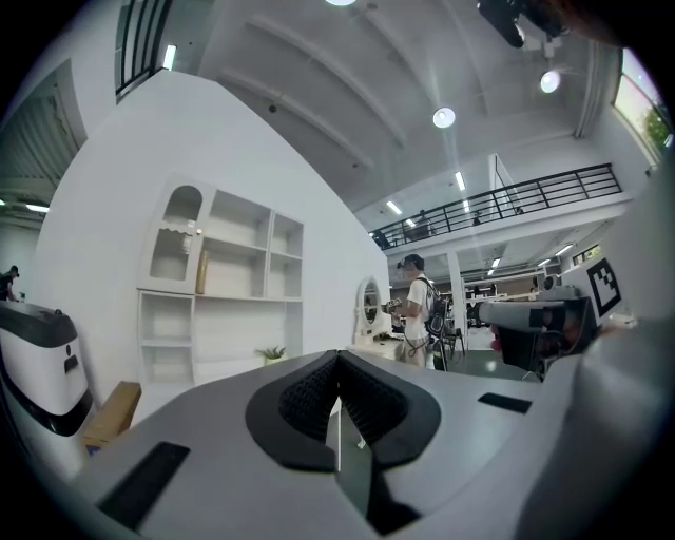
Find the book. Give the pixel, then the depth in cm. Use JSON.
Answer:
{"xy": [200, 272], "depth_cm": 68.2}

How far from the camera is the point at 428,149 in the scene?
292.0cm

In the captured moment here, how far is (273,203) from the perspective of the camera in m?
1.346

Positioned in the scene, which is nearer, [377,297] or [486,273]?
[377,297]

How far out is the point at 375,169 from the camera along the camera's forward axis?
3829mm

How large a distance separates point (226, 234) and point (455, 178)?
5.145m

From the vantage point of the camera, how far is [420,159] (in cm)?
323.6

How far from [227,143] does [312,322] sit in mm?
1862

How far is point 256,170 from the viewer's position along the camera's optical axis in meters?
1.260

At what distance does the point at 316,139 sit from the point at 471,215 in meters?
4.368

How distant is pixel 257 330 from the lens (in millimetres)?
1120

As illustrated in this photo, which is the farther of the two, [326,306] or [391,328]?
[391,328]

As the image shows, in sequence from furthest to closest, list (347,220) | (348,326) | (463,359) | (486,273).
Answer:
1. (486,273)
2. (463,359)
3. (347,220)
4. (348,326)

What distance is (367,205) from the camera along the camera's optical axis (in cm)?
449.4

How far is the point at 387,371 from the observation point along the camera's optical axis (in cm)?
7.3

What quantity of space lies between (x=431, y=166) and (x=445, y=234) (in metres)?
1.823

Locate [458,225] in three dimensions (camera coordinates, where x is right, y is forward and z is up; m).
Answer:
(3.231, 3.588, 1.251)

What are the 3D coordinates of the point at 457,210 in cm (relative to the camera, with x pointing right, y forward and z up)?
(323.0, 356.1, 166.2)
